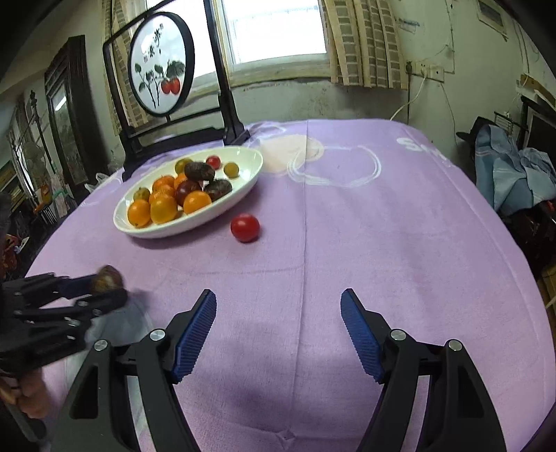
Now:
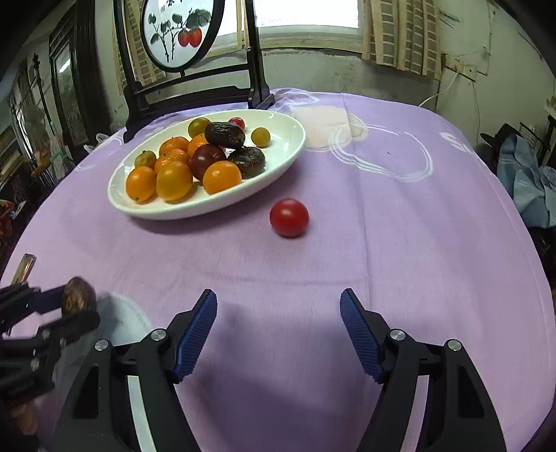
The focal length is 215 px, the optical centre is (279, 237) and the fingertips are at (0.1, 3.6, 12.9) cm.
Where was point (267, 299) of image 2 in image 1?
[226, 285]
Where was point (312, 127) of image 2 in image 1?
[275, 155]
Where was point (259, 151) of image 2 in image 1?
[226, 181]
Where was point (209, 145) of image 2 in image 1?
[188, 180]
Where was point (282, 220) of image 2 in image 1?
[239, 229]
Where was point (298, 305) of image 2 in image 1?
[249, 287]
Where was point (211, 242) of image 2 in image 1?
[190, 251]
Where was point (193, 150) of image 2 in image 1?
[177, 184]
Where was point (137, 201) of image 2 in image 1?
[136, 226]
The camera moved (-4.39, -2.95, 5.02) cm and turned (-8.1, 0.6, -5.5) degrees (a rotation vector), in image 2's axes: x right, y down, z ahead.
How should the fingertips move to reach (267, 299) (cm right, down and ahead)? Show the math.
In image 1: (226, 285)
Lens distortion: small
Corrected for the turn = (226, 285) rotated by (8.1, -0.6, 5.5) degrees = (222, 249)
Disparity in y = 249 − 299 = -50 px
Pixels from centre = 249 − 237 = 12 px
Depth = (focal length × move down − pixels from centre × move ahead) / disparity = (215 × (-2.95) − 12 × 5.02) / (-50) = (-634.25 − 60.24) / (-50) = -694.49 / (-50) = 13.9 cm
Right of the camera = (x − centre x) × depth / focal length = (267 − 279) × 13.9 / 215 = -0.8 cm
Down from the camera = (y − centre y) × depth / focal length = (299 − 237) × 13.9 / 215 = 4.0 cm
From the fingertips = (right, down, depth) − fingertips = (-0.8, 4.0, 13.9) − (0.1, 3.6, 12.9) = (-0.9, 0.4, 1.0) cm
Between the fingers? maybe
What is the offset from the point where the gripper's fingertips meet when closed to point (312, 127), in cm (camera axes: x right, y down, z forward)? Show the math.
In image 1: (275, 155)
Lens distortion: too large to triangulate
Estimated depth ≈ 29.0 cm
Right of the camera ≈ 5.0 cm
Down from the camera ≈ -16.5 cm
From the fingertips = (right, down, depth) − fingertips = (5.0, -16.5, 29.0) − (0.1, 3.6, 12.9) = (4.9, -20.1, 16.1) cm
Between the fingers? no
